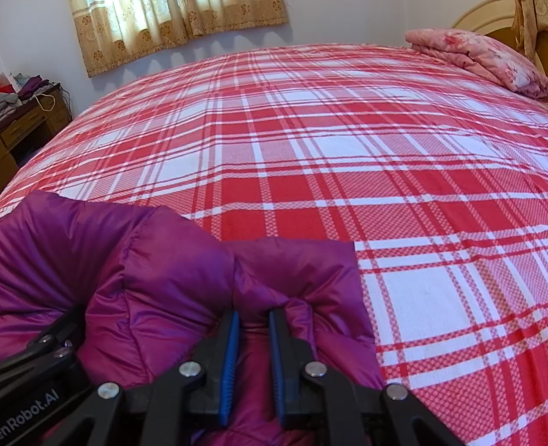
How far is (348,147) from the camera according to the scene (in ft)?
0.771

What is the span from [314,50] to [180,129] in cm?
69.3

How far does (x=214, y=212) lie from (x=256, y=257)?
0.083 metres

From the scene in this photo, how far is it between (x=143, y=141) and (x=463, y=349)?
38.9 centimetres

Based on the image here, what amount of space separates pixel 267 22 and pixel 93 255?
6.211 ft

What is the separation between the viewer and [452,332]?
103 millimetres

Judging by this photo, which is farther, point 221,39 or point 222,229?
point 221,39

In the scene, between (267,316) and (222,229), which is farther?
(222,229)

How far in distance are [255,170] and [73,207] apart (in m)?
0.147

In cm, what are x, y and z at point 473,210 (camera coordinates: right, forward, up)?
(15.1, 16.1, 1.4)

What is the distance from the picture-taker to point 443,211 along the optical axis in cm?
16.4

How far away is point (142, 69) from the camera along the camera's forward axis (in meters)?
1.542

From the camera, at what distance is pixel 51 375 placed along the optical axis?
57 mm

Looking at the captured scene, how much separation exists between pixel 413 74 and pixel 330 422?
2.091ft

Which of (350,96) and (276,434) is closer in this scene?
(276,434)

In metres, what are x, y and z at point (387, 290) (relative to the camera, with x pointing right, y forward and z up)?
(0.060, 0.128, -0.034)

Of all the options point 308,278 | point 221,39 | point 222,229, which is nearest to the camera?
point 308,278

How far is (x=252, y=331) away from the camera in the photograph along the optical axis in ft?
0.358

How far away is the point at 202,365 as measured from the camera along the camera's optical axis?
0.234ft

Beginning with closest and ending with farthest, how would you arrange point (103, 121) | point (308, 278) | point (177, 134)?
1. point (308, 278)
2. point (177, 134)
3. point (103, 121)

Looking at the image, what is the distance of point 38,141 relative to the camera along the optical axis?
131.5 cm

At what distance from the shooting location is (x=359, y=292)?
0.114m

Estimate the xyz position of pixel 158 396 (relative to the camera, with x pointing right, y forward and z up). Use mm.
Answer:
(-30, 55, -46)
